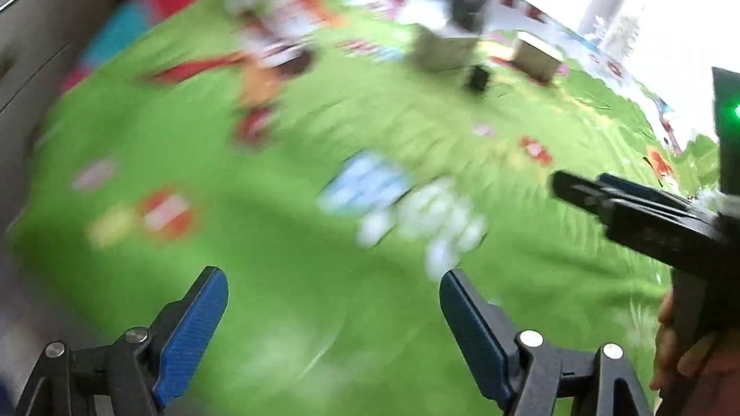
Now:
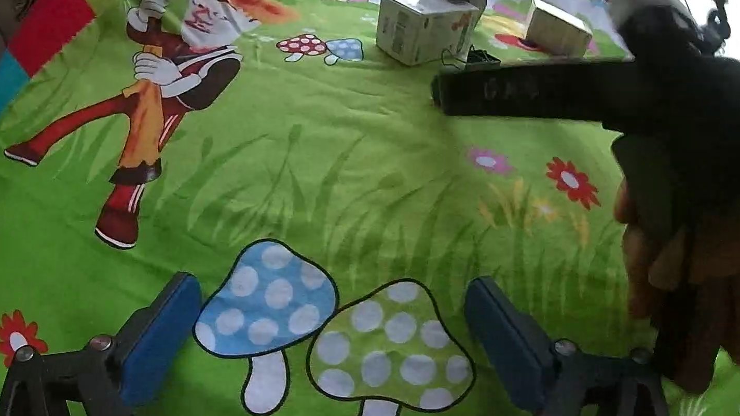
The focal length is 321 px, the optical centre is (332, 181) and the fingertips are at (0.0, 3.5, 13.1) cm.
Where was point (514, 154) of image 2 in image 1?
[498, 129]
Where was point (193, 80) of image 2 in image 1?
[281, 58]
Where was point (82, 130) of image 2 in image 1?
[202, 76]
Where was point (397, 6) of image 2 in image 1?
[427, 30]
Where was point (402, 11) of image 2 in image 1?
[431, 34]
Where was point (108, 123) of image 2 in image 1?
[222, 76]
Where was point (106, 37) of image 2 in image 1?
[210, 12]
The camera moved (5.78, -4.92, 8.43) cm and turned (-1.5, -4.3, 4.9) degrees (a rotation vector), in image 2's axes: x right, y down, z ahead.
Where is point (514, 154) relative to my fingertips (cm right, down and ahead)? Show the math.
Same point in image 1: (498, 129)
Lens distortion: too large to triangulate
Estimated depth ≈ 16.0 cm
Right of the camera ≈ 10.3 cm
Down from the camera ≈ -1.6 cm
Offset = (right, down, depth) - fingertips = (10.3, -1.6, 16.0) - (0.0, 3.5, 13.1) = (10.3, -5.1, 2.9) cm
Between the fingers? no
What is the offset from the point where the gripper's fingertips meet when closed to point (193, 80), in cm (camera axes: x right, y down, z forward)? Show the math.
Same point in image 1: (281, 58)
Lens distortion: too large to triangulate
Estimated depth ≈ 19.6 cm
Right of the camera ≈ -9.4 cm
Down from the camera ≈ -6.9 cm
Offset = (right, down, depth) - fingertips = (-9.4, -6.9, 19.6) - (0.0, 3.5, 13.1) = (-9.4, -10.4, 6.5) cm
Between the fingers? no
